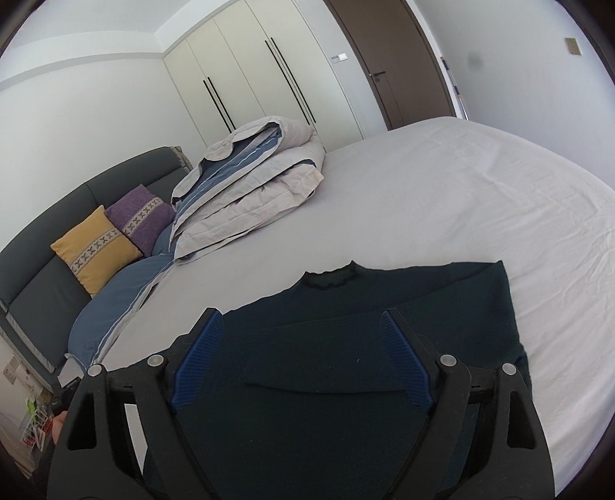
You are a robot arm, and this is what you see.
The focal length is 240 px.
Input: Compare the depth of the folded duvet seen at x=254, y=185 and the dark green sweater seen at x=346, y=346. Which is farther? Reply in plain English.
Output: My answer is the folded duvet.
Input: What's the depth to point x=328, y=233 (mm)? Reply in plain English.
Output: 578 mm, roughly.
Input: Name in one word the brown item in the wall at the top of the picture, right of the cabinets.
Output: Door
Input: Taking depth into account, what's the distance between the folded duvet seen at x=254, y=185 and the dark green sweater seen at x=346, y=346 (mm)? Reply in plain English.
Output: Close to 691 mm.
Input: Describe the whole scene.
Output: This is a bedroom seen from above a large bed with a white sheet, where a dark long-sleeved garment is spread out in front of two black gripper fingers with blue pads. A bundled duvet and some pillows, including a yellow one and a purple one, are toward the left by a dark padded headboard. Cream cabinets and a brown door are in the background.
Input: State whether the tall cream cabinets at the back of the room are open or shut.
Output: The cream cabinets are shut.
